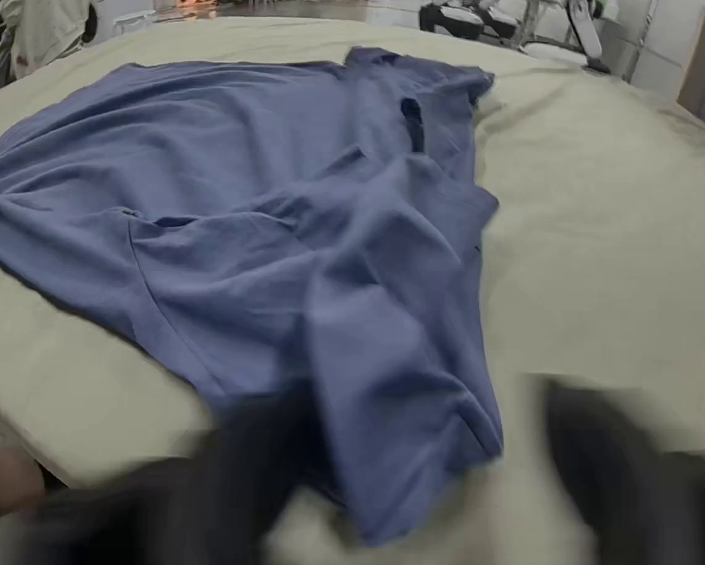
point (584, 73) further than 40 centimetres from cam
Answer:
yes
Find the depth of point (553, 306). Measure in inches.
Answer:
That's 7.0 inches.
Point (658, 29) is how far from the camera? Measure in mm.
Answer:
1614 millimetres.
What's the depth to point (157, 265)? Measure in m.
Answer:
0.172 metres or so.
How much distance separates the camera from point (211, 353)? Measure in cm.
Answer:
Roughly 13.8 centimetres from the viewpoint.
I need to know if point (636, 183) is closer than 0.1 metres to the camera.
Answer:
no
